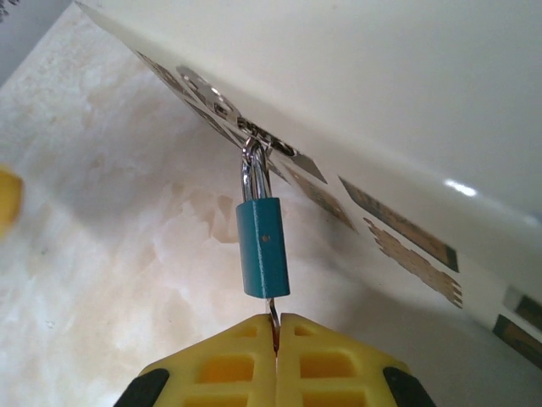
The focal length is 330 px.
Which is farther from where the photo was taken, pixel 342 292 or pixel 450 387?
pixel 342 292

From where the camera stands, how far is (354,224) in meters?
0.107

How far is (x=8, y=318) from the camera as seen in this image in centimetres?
20.3

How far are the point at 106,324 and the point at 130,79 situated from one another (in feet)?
0.651

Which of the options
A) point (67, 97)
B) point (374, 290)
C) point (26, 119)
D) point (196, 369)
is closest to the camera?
point (196, 369)

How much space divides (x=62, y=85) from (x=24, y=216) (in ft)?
0.542

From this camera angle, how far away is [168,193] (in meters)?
0.182

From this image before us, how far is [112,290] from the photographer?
0.169 m

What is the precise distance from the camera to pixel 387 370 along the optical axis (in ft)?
0.207

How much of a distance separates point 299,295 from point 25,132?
35.2 centimetres

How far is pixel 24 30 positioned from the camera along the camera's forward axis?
514 mm

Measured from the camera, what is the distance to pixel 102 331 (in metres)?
0.160

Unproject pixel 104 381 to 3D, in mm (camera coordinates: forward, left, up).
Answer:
(146, 74, -77)

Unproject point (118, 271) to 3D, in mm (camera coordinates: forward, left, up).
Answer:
(173, 79, -34)

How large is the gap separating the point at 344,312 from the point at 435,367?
30 millimetres

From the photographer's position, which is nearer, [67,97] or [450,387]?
[450,387]

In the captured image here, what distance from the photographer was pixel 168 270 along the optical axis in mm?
157
